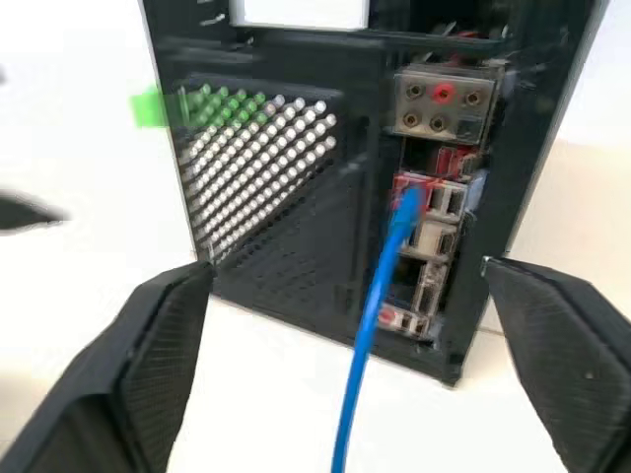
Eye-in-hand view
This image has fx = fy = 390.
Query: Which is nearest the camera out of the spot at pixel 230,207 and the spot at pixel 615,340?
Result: the spot at pixel 615,340
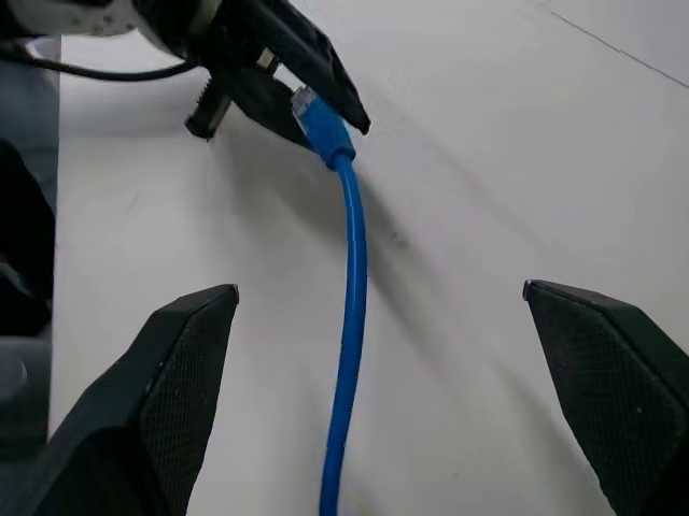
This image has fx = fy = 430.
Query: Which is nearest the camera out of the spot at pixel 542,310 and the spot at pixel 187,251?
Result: the spot at pixel 542,310
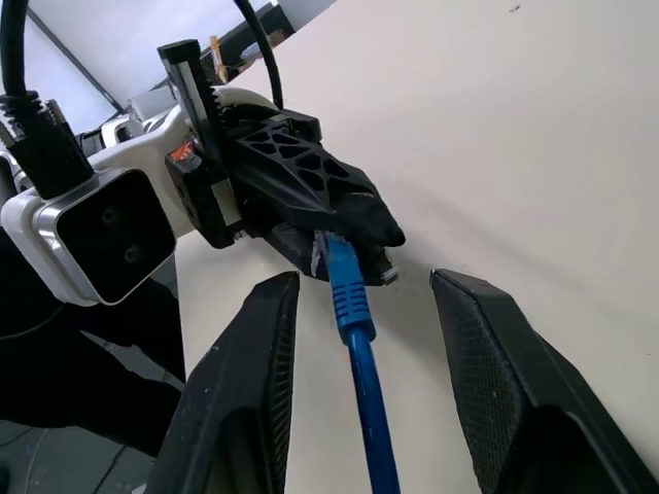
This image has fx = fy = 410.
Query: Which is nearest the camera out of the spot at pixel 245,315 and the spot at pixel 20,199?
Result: the spot at pixel 245,315
